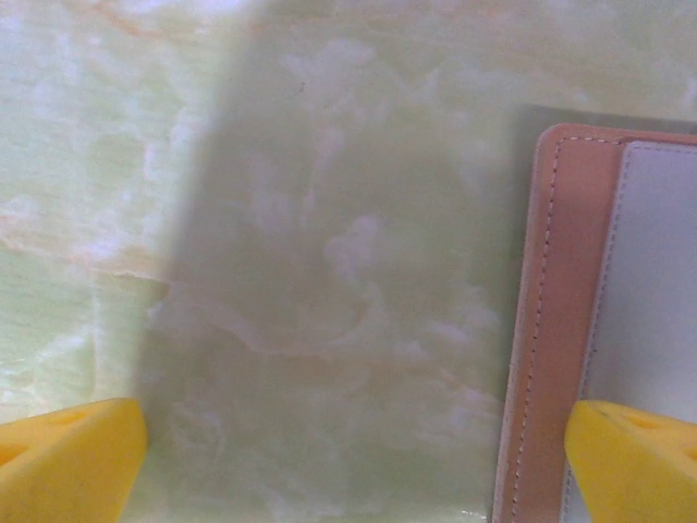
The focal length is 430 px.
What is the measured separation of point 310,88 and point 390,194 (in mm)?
29

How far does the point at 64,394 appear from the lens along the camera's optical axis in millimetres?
93

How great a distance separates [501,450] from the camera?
9.9 cm

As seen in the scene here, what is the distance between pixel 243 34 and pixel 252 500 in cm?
10.3

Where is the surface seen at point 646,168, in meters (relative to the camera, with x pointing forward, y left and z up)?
(0.087, -0.061, 0.019)

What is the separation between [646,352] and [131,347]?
0.114m

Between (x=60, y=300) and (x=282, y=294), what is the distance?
0.158 feet

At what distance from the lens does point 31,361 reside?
0.093 meters

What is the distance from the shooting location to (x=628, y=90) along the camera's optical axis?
0.096 meters

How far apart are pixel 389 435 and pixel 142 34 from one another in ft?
0.338

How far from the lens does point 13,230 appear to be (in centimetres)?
9.1

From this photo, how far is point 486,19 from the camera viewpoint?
0.307ft

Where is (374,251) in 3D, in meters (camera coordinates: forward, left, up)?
(0.095, -0.006, 0.002)

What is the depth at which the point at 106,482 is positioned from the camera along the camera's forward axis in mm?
80

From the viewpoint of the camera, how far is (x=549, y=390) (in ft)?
0.312

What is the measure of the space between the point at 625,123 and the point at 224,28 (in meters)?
0.092

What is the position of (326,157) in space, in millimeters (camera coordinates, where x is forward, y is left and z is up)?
(94, 5, 23)

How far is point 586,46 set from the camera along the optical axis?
95 millimetres
